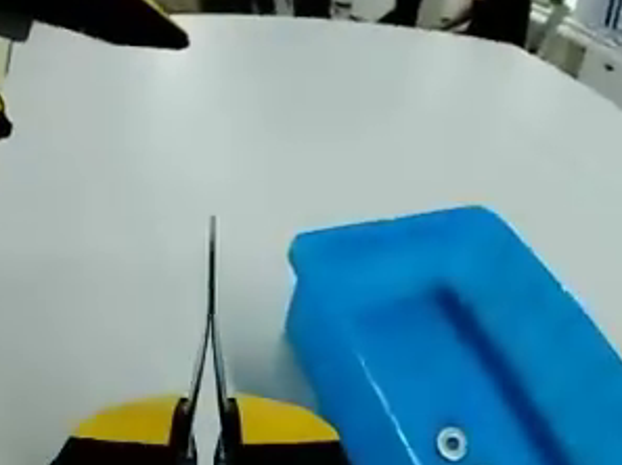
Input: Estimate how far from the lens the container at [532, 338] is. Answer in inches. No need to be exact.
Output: 8 inches
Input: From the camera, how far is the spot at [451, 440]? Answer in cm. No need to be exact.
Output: 17 centimeters
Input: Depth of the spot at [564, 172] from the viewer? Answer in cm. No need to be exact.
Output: 44 centimeters
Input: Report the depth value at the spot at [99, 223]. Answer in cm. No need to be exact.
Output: 24 centimeters
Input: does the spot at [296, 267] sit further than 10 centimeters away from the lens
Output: yep
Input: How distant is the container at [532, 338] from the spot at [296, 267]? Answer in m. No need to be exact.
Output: 0.13 meters
